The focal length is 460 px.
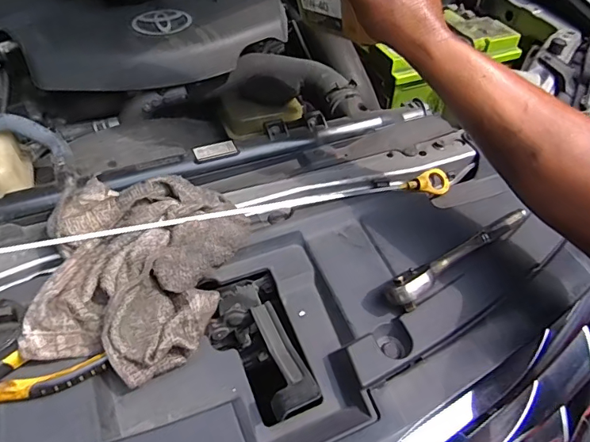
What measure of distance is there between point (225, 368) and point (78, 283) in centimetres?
14.3

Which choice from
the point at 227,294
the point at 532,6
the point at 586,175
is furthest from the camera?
the point at 532,6

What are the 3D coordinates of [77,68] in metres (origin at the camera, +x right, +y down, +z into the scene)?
(-0.266, -0.187, 0.585)

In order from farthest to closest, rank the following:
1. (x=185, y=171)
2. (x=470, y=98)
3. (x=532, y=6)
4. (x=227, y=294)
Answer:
(x=532, y=6), (x=185, y=171), (x=227, y=294), (x=470, y=98)

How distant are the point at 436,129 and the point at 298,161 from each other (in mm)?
182

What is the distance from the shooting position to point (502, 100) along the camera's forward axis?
36.5 centimetres

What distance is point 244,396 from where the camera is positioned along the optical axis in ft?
1.269

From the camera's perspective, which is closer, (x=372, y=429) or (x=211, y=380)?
(x=372, y=429)

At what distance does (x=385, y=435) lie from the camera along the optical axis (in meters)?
0.342

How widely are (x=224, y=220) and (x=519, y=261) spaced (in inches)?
11.86

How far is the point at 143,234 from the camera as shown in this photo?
40.8cm

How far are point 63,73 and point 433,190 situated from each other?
47.1 centimetres

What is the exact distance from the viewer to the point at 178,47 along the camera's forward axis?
23.85 inches

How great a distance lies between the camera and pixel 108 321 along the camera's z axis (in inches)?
14.34

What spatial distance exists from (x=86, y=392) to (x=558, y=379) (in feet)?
1.482

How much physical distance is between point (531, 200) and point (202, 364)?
0.314 m

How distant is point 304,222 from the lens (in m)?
0.478

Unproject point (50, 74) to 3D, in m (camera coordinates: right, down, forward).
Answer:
(-0.296, -0.179, 0.582)

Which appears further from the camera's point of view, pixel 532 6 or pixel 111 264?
pixel 532 6

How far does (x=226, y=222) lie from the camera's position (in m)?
0.428

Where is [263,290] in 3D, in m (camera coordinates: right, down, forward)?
(-0.031, 0.070, 0.467)

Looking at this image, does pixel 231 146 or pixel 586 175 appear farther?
pixel 231 146

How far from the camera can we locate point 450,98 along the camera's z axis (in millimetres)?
392
